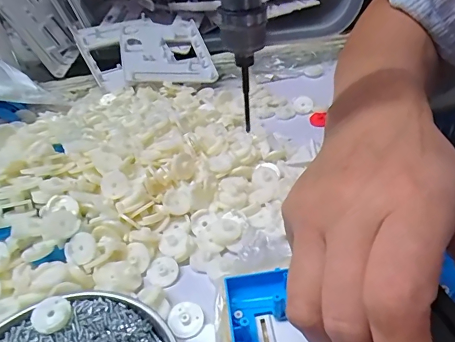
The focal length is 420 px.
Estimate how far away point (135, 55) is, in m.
0.553
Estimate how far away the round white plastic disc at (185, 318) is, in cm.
27.1
